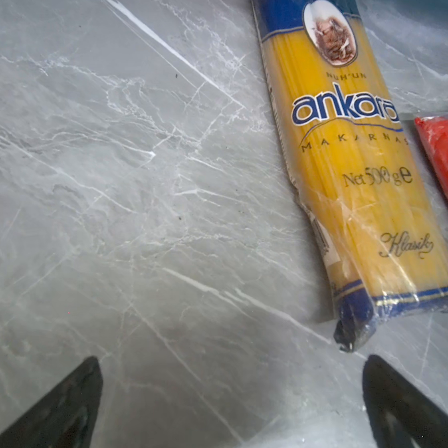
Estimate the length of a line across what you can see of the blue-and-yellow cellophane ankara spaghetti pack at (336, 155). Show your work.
Physical size ≈ 7.6 cm
Edge pixels: (287, 172), (404, 132)
Size in the image = √((404 − 287)² + (172 − 132)²) = 124 px
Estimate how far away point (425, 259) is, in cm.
13.3
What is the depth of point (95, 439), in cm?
12.0
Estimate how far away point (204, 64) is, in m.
0.193
